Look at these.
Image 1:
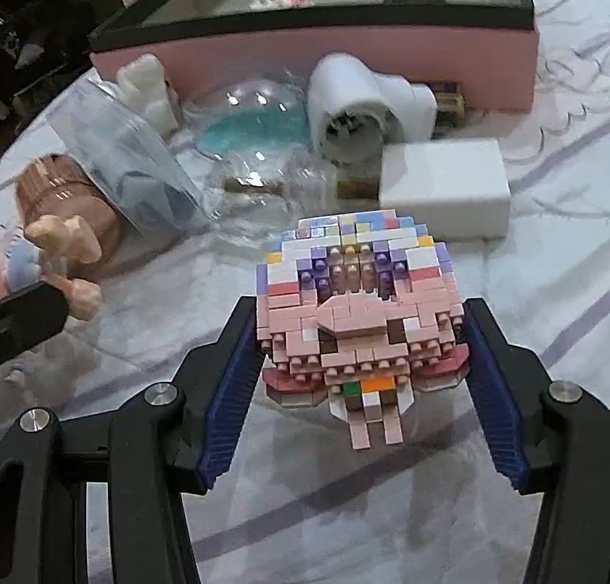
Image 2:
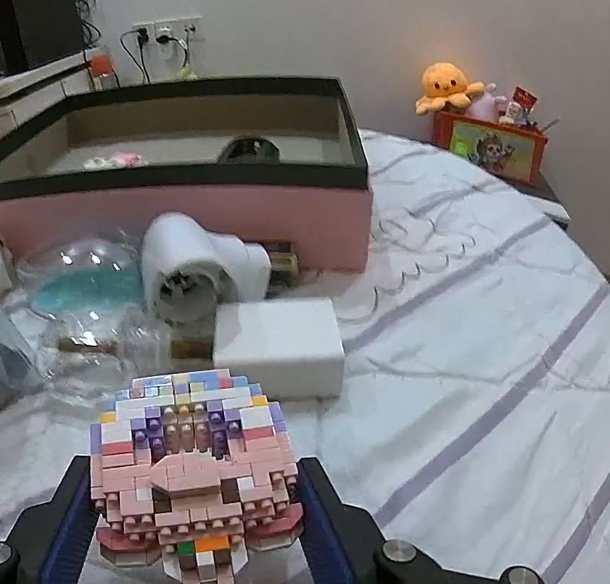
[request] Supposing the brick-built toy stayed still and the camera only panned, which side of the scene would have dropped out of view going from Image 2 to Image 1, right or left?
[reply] right
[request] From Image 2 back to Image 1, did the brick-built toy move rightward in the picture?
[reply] yes
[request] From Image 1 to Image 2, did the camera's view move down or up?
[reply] up
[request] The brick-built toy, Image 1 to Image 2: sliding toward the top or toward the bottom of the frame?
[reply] toward the bottom
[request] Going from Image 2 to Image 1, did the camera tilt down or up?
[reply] down
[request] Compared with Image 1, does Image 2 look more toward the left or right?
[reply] right
